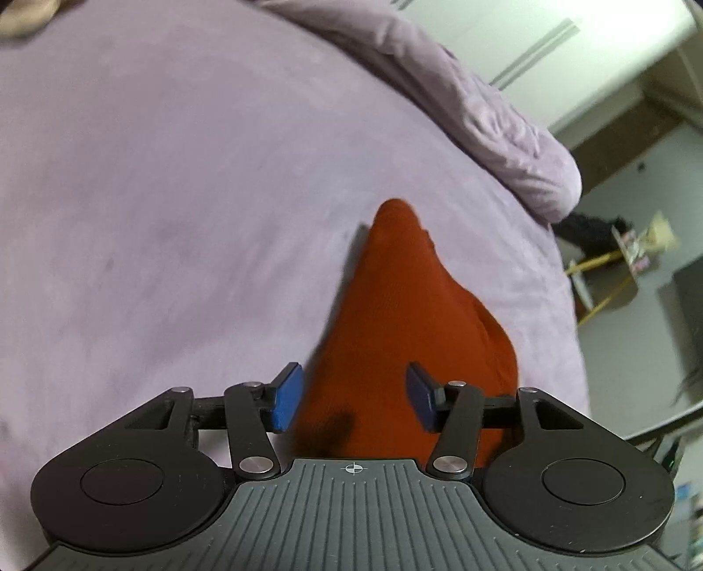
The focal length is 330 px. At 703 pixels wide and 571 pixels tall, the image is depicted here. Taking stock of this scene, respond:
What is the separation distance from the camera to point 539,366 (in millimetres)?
483

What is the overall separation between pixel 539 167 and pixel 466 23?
134.4 cm

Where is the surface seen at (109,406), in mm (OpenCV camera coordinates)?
(-153, 75, 157)

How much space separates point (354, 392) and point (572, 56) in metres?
2.232

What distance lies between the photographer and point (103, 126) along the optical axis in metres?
0.227

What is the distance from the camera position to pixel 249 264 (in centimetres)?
26.7

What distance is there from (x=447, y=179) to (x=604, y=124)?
11.756 ft

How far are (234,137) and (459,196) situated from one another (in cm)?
42.3

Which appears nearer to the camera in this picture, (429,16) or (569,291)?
(569,291)

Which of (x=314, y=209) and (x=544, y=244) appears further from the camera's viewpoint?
(x=544, y=244)

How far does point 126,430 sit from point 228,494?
34 mm

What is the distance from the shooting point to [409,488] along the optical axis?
0.179 ft

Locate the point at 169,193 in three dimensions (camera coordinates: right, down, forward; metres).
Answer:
(-0.159, -0.085, 0.250)

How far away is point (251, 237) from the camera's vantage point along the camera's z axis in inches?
11.02

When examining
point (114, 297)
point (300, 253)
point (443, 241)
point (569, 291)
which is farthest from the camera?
point (569, 291)

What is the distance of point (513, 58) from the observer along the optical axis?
1.417 metres

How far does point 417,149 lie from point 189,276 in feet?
1.616

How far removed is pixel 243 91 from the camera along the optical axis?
36.8cm

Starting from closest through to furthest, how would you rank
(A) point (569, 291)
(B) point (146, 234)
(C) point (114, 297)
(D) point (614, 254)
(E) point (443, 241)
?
(C) point (114, 297) → (B) point (146, 234) → (E) point (443, 241) → (A) point (569, 291) → (D) point (614, 254)

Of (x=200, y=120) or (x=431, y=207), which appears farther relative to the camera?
(x=431, y=207)

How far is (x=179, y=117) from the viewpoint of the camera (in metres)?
0.288

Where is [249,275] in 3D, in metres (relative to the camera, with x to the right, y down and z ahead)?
(-0.083, -0.011, 0.262)

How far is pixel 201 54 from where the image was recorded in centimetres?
35.5
